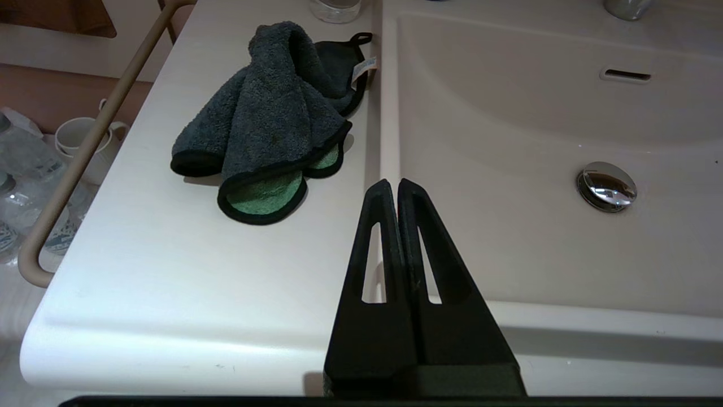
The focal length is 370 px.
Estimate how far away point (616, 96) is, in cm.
45.1
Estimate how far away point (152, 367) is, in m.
0.241
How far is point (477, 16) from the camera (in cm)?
42.7
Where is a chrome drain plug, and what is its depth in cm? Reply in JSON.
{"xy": [606, 185], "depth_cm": 42.7}
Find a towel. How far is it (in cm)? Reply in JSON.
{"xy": [264, 134], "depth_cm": 29.7}
